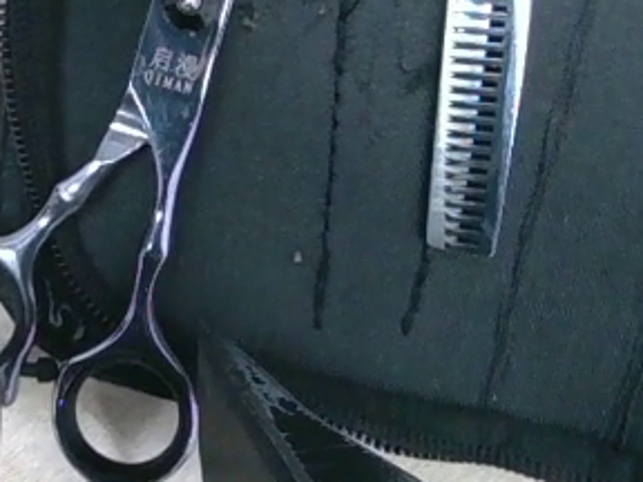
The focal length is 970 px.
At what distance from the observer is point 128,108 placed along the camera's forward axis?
0.494ft

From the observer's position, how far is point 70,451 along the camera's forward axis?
168 mm

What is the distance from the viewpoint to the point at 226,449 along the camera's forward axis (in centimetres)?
11.8

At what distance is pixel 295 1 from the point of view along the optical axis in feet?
0.480

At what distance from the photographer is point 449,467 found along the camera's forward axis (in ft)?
0.579

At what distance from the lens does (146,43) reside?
147 millimetres

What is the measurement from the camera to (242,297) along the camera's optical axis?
16.2cm

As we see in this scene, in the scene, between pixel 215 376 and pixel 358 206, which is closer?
pixel 215 376

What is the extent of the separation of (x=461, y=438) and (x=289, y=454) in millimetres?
75

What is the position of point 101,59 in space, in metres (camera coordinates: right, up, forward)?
(-0.034, 0.028, 0.148)

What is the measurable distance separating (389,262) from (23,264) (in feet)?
0.196

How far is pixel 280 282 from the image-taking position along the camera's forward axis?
0.161 meters

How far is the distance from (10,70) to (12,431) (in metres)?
0.068

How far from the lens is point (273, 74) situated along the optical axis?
150mm

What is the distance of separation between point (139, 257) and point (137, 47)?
3.5cm

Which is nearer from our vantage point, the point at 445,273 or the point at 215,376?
the point at 215,376

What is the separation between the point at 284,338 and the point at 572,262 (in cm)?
4.6

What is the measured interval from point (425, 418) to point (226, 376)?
5.2cm

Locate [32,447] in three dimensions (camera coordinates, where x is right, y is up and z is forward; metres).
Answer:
(-0.053, -0.038, 0.173)

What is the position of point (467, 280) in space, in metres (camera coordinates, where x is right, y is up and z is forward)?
(0.022, -0.006, 0.161)
